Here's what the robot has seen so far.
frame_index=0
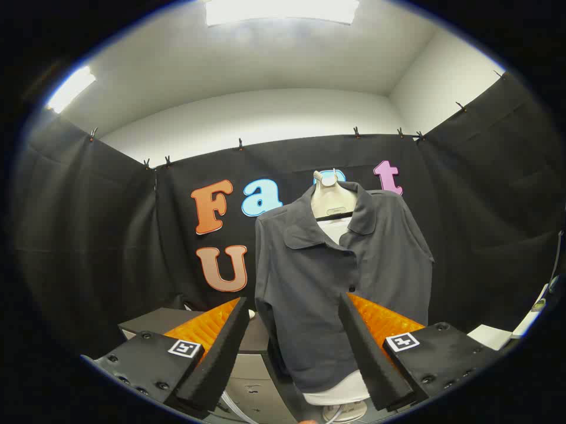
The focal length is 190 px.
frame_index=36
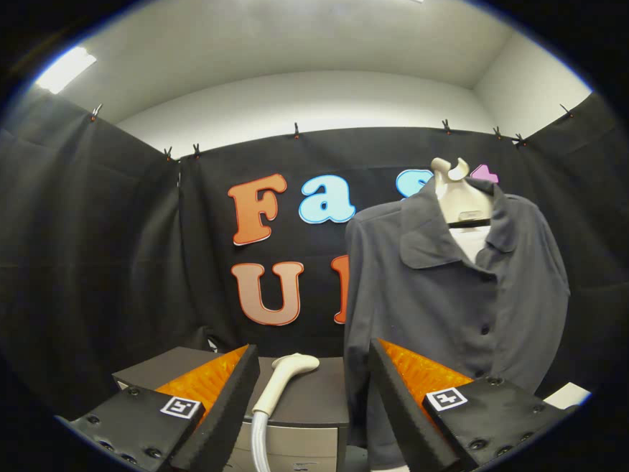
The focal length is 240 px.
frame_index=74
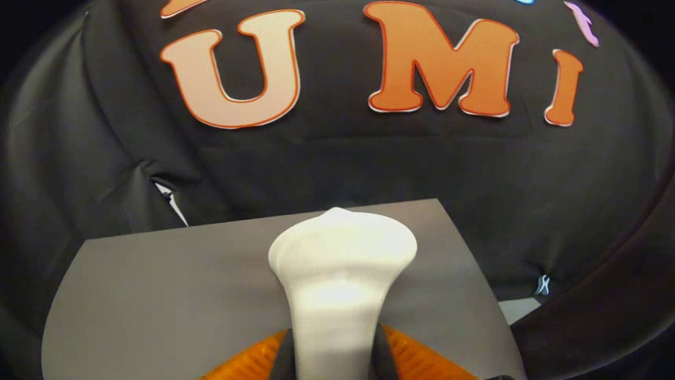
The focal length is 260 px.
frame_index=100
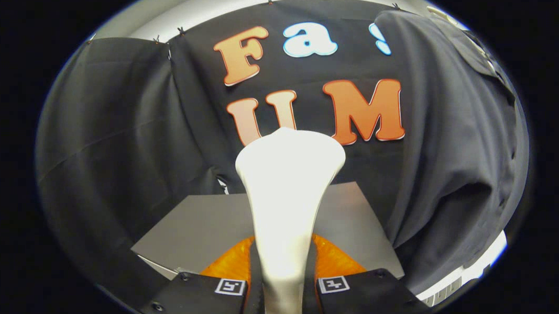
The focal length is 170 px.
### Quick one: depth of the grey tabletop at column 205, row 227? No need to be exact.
36 centimetres

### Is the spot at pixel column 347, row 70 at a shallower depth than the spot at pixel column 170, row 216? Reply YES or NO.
NO

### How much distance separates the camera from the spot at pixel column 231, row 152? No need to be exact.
99 centimetres

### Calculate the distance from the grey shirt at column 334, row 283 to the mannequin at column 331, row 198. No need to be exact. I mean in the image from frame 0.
25 centimetres

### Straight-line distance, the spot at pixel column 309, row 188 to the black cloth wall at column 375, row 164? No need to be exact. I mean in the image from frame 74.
20 centimetres

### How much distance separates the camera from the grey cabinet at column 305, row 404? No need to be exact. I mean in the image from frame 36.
34 centimetres

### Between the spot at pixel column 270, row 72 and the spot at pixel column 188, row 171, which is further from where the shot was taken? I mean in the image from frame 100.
the spot at pixel column 188, row 171

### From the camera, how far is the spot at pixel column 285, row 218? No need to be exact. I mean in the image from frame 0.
50 centimetres

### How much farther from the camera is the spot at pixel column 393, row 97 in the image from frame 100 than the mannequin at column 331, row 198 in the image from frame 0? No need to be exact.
11 centimetres

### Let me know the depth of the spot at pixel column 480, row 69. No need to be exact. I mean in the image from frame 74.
46 centimetres

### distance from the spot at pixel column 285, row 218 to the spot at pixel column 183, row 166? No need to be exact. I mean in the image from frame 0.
115 centimetres

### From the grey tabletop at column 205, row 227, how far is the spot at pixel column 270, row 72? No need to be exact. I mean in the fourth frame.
76 centimetres

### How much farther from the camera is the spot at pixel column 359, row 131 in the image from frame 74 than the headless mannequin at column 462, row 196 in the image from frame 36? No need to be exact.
22 centimetres

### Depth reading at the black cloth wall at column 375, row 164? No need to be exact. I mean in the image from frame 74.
65 centimetres

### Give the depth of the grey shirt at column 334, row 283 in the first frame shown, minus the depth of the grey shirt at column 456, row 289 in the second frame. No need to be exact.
10 centimetres

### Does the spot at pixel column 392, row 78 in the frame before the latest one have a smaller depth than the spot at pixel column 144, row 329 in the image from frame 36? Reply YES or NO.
YES

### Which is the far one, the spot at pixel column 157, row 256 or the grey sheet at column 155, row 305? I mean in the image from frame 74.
the spot at pixel column 157, row 256

